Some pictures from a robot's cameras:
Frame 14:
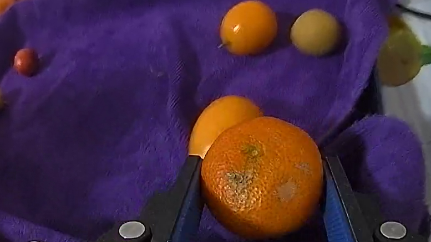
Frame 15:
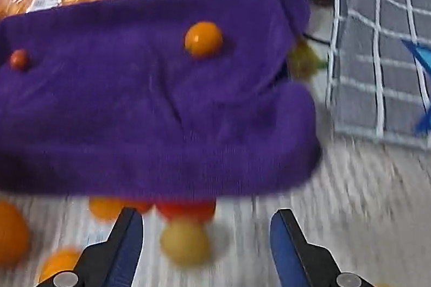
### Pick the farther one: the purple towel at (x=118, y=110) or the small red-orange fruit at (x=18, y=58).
the small red-orange fruit

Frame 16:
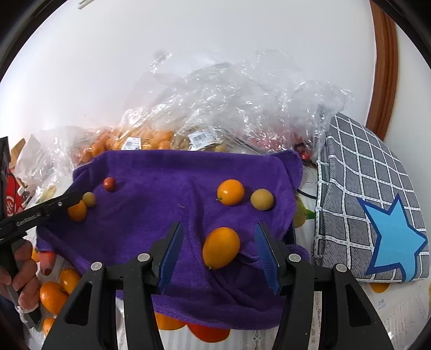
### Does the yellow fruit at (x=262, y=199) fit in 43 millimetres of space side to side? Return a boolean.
true

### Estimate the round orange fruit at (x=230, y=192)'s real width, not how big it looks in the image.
34 millimetres

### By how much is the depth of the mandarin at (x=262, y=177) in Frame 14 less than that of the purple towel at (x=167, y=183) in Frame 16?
145 millimetres

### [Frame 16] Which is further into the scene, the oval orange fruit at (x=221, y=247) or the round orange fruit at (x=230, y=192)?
the round orange fruit

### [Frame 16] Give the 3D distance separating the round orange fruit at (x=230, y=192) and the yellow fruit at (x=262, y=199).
38 millimetres

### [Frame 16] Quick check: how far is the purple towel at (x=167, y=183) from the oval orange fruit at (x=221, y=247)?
144 millimetres

